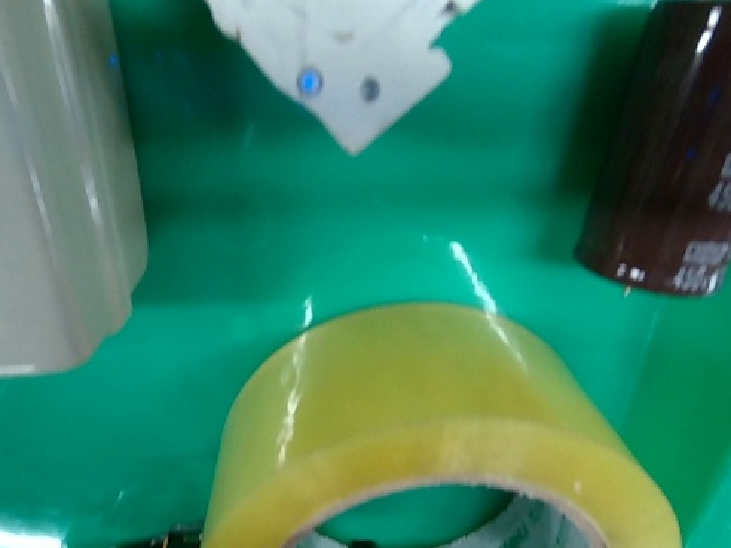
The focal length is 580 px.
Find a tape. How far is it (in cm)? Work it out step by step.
Location: (424, 400)
Edge pixels: (205, 520), (647, 474)
Apparent size = sqrt((647 - 205)^2 + (520 - 474)^2) = 444 px
Physical size ≈ 9.2 cm
Depth = focal length * physical size / apparent size = 580 * 9.2 / 444 = 12.0 cm
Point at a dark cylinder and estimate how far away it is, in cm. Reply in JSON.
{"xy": [691, 155], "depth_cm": 10.4}
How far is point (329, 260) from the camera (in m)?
0.142
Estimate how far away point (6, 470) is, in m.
0.176
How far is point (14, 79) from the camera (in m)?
0.077
